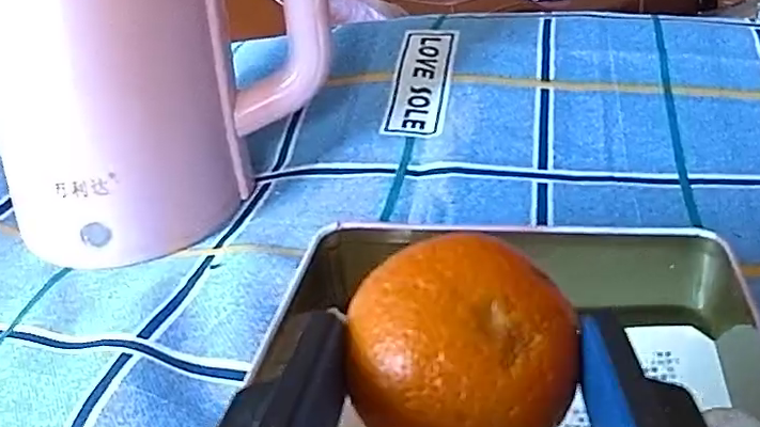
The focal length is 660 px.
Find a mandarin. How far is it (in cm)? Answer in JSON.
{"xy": [460, 369], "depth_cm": 10.4}
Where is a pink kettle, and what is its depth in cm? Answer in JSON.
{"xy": [121, 114], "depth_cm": 27.1}
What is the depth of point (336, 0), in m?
1.474
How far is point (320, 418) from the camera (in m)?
0.094
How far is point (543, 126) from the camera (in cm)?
38.1
